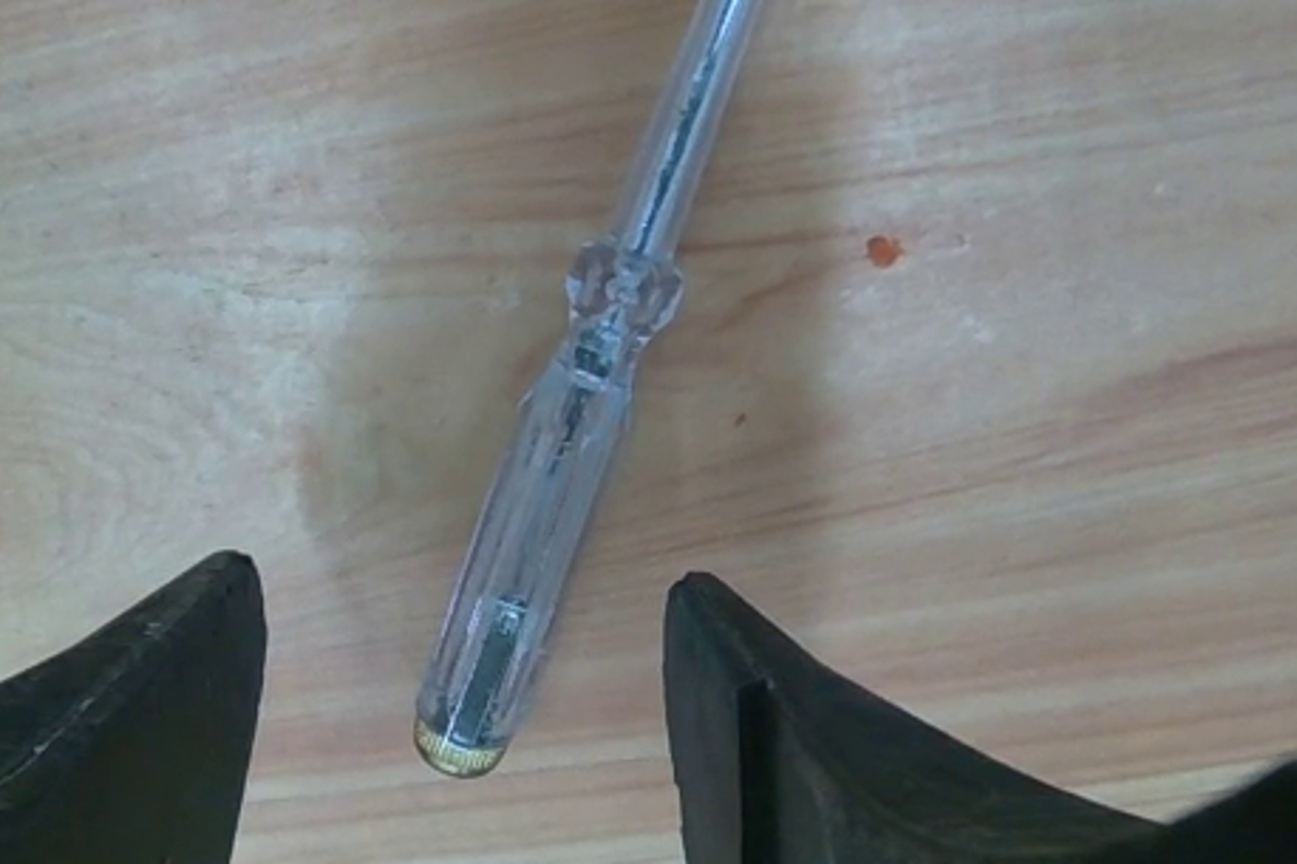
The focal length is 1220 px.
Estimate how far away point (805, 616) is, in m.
0.163
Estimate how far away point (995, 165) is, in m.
0.138
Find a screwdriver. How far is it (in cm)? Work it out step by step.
Position in the image: (621, 276)
Edge pixels: (583, 249), (681, 286)
Size in pixels = sqrt((681 - 583)^2 + (286 - 249)^2) = 105 px
Physical size ≈ 1.3 cm
Distance = focal length * physical size / size in pixels = 1220 * 1.3 / 105 = 15.1 cm
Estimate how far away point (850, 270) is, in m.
0.145
